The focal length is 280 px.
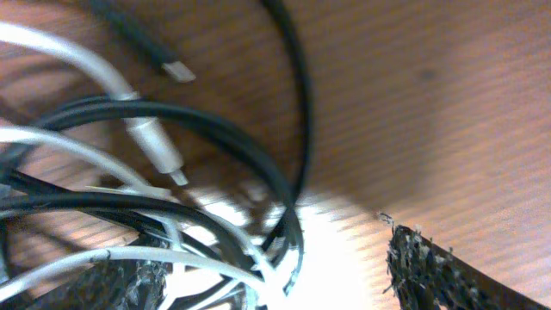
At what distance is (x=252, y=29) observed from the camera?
89 mm

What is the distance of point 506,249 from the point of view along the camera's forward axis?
0.122m

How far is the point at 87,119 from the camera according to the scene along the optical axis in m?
0.088

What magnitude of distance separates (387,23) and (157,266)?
10.8cm

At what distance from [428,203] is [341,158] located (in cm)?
4.3

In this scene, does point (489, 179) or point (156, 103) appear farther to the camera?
point (489, 179)

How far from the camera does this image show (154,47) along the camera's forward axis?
8.6 centimetres

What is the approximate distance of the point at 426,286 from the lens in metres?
0.072

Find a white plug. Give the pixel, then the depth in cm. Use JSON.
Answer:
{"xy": [155, 151], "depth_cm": 9.6}

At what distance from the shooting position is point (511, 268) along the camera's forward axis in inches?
4.93

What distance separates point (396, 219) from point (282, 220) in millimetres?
47

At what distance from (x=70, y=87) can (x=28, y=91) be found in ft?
0.041

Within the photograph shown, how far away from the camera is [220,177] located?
0.332ft

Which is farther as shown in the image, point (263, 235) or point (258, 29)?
point (263, 235)

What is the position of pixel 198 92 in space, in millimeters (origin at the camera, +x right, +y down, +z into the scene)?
(-25, -20, 92)

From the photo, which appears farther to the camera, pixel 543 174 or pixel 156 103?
pixel 543 174

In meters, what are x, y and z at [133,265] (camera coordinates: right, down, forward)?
(-0.036, 0.029, 0.072)

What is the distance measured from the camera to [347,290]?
0.120 metres
